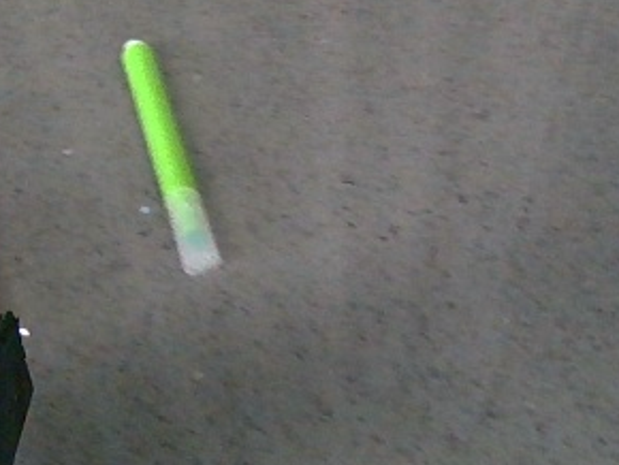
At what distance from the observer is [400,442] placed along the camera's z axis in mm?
323

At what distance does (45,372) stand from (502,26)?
11.08 inches

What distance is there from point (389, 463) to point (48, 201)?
0.189 meters

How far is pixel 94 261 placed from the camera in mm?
367

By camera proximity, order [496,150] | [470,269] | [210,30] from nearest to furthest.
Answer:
[470,269], [496,150], [210,30]

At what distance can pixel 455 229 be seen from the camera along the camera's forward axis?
0.373 metres

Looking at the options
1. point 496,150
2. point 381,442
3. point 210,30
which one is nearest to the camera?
point 381,442

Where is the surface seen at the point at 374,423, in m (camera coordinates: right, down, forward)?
(0.024, 0.071, 0.327)

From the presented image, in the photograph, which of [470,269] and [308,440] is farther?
[470,269]

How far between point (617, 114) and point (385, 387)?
0.181 metres

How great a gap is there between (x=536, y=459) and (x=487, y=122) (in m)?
0.159

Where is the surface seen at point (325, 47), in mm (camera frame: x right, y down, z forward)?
(8, -96, 434)

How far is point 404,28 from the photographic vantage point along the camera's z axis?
1.447 ft

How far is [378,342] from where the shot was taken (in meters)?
0.345

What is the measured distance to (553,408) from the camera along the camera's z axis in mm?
329

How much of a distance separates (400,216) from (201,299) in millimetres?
94

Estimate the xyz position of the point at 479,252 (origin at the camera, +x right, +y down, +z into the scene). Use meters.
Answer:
(0.072, 0.008, 0.366)

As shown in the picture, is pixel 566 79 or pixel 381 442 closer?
pixel 381 442

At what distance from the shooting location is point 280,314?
13.85 inches

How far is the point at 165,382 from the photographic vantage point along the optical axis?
337 millimetres

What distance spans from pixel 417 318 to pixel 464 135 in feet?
0.327

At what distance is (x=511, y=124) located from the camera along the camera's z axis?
0.403 metres

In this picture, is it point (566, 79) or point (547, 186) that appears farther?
point (566, 79)
